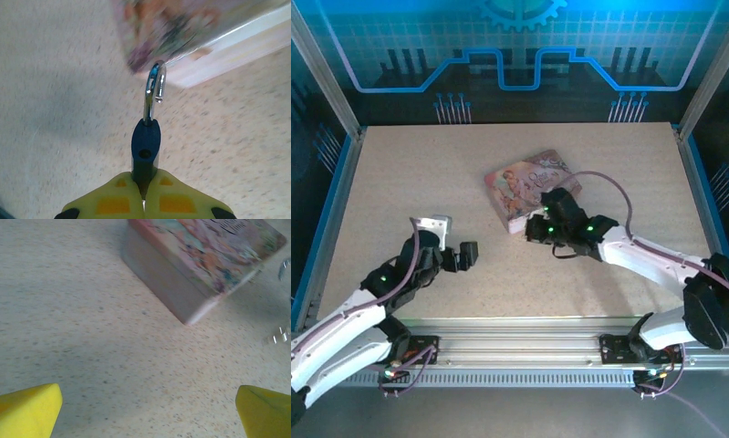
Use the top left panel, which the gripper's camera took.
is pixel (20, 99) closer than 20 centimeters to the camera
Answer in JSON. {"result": false}
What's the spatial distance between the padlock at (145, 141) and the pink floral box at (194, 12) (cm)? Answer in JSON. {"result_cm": 9.0}
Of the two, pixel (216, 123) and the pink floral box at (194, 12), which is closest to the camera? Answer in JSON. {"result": "pink floral box at (194, 12)"}
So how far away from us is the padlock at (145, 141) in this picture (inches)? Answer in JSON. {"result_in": 3.2}
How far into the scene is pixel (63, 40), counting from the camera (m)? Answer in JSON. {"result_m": 0.326}
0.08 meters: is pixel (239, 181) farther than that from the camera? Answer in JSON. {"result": true}
